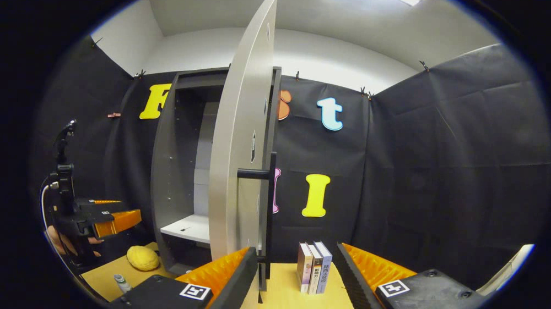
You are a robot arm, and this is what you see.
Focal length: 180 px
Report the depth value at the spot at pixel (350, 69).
126.7cm
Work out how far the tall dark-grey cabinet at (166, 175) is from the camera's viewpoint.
52.3cm
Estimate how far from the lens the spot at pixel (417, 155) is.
67.3cm
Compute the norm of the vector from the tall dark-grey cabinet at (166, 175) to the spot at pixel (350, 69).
155.4cm
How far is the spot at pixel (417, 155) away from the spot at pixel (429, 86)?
45.6cm
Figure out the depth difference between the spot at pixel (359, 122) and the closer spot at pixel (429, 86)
49.3cm
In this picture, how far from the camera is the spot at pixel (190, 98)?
65.0cm
